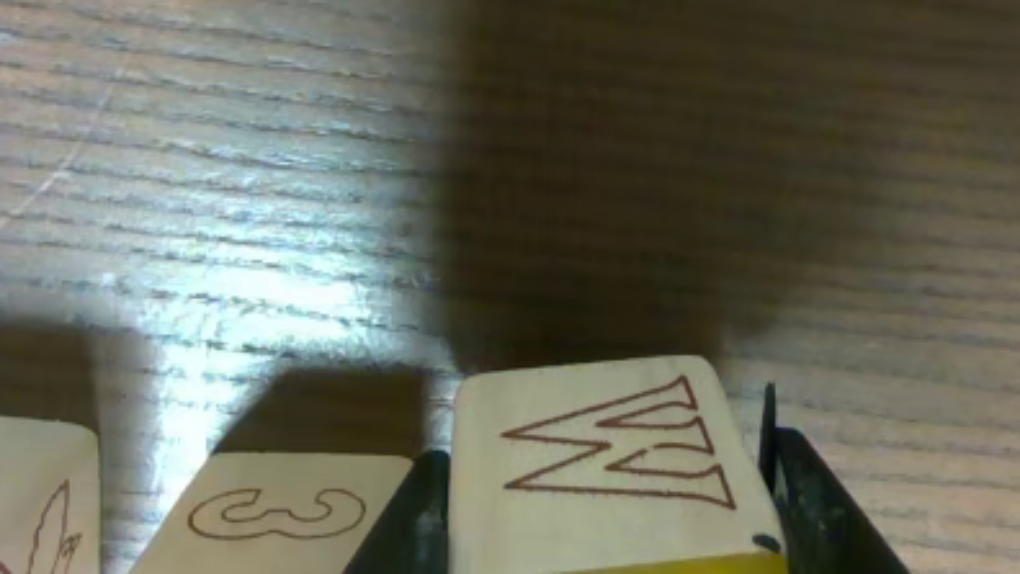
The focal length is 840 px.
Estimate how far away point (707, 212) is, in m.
0.109
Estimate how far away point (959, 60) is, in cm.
10.6
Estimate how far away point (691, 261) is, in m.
0.111
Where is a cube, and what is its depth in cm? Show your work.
Position in the image: (616, 552)
Edges: (452, 521), (776, 521)
Size in pixels = 776 - 452 = 324 px
Actual size ≈ 3.1 cm
Distance = focal length * actual size / size in pixels = 840 * 3.1 / 324 = 8.0 cm
